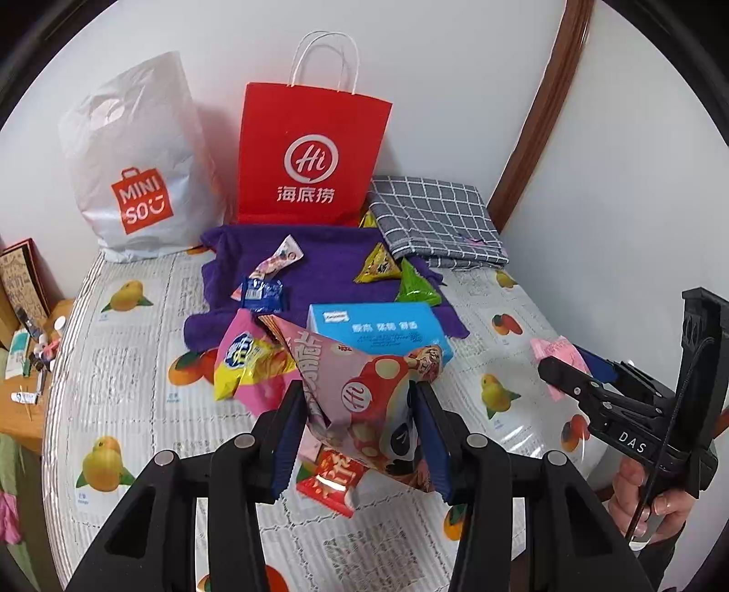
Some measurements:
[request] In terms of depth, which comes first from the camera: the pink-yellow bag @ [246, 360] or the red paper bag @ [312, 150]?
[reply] the pink-yellow bag
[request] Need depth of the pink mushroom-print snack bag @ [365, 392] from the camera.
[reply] 10.0 centimeters
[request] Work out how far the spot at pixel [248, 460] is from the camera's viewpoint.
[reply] 6.7 centimeters
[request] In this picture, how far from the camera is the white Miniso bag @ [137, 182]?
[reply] 26.6 centimeters
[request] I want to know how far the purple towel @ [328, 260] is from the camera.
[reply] 45.8 centimeters
